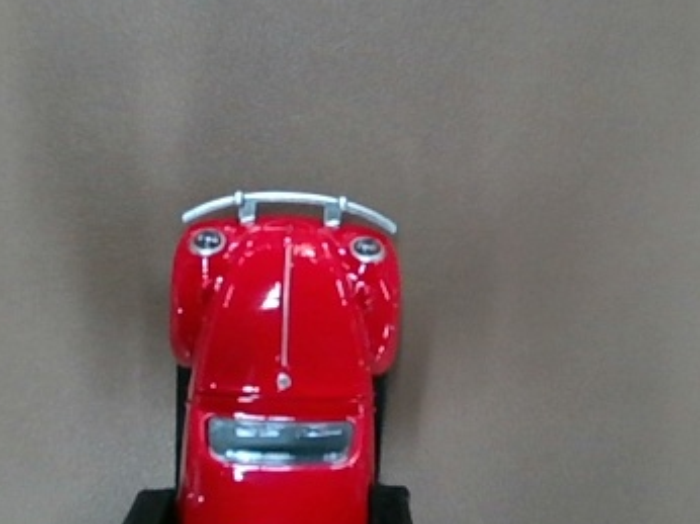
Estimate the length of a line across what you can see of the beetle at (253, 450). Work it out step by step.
Actual size ≈ 3.7 cm
Opposite edges: (177, 450), (377, 452)
Size in pixels = √((377 - 177)² + (452 - 450)²) = 200 px
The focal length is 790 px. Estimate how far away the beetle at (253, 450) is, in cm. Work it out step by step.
Distance from the camera = focal length × actual size / size in pixels = 790 × 3.7 / 200 = 14.6 cm
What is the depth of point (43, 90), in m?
0.16
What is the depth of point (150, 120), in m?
0.16
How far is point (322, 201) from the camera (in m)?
0.17
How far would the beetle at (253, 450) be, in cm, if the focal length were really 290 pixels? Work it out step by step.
Distance from the camera = focal length × actual size / size in pixels = 290 × 3.7 / 200 = 5.4 cm
